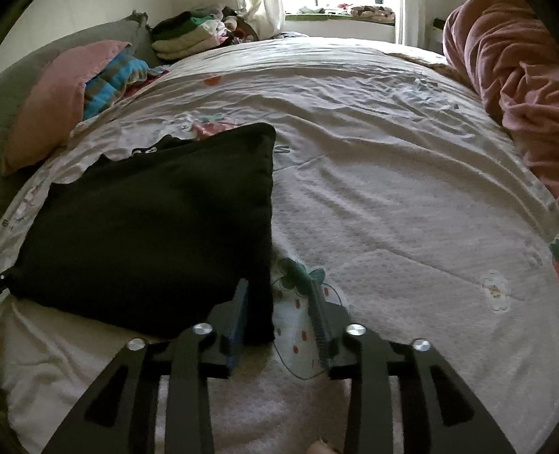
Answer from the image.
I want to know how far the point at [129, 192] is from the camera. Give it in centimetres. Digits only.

19.1

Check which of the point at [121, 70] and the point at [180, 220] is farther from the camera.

point at [121, 70]

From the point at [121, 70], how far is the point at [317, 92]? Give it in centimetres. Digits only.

79.4

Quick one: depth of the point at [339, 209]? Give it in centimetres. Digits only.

16.8

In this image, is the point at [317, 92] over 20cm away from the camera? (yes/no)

Yes.

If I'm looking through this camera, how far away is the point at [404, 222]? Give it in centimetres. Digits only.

15.0

